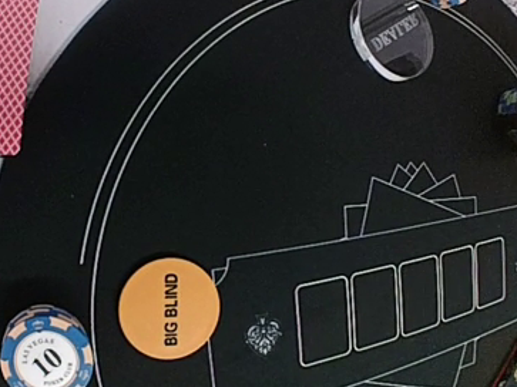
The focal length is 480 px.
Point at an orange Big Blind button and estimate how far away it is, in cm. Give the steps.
Location: (170, 300)
Opposite edges: (118, 308), (220, 308)
Span in the image = 220 - 118 = 102 px
Physical span ≈ 4.9 cm
Distance = focal length · physical span / span in the image = 480 · 4.9 / 102 = 23.1 cm
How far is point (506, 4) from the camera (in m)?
0.326
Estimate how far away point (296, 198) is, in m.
0.248
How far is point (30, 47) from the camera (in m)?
0.194
